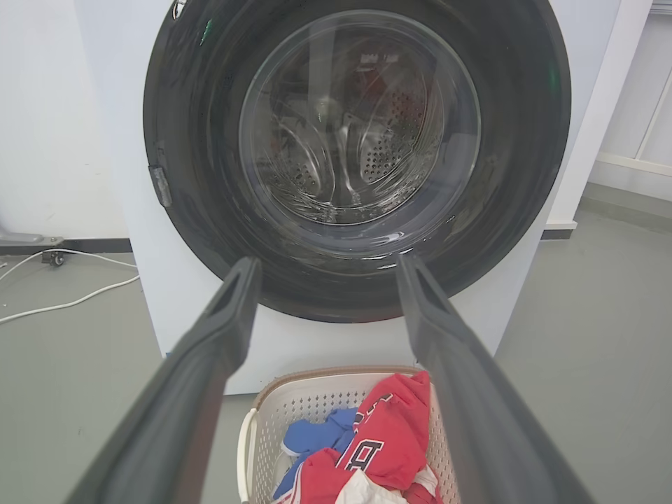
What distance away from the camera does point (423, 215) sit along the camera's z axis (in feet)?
1.679

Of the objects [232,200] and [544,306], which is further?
[544,306]

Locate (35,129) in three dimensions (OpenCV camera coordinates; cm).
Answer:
(-79.8, -32.4, 88.8)

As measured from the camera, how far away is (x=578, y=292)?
0.992m

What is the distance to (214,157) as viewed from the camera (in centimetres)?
40.5

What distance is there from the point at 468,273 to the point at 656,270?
1.074m

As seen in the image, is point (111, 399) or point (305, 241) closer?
point (305, 241)

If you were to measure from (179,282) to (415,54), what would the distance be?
43.6 centimetres

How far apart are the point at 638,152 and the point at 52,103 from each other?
2174 millimetres

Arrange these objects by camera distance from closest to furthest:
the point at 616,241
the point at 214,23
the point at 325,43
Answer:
the point at 214,23, the point at 325,43, the point at 616,241

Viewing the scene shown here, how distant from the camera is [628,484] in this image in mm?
543

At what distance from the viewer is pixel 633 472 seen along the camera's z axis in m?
0.559

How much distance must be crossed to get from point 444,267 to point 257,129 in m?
0.311

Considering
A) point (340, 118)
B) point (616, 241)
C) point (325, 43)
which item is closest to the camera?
point (325, 43)

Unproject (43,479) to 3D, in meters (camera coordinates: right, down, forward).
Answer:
(-0.461, 0.359, 0.531)

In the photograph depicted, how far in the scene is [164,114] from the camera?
35.9 cm

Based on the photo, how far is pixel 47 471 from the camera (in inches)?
21.32

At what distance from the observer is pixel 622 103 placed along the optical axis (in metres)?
1.411

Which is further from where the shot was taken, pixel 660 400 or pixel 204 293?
pixel 660 400

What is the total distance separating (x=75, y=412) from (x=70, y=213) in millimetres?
651

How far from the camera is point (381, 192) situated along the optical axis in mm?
515

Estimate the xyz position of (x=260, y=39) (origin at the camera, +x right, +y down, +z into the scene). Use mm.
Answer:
(-79, -221, 349)

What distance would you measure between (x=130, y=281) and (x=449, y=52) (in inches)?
38.68
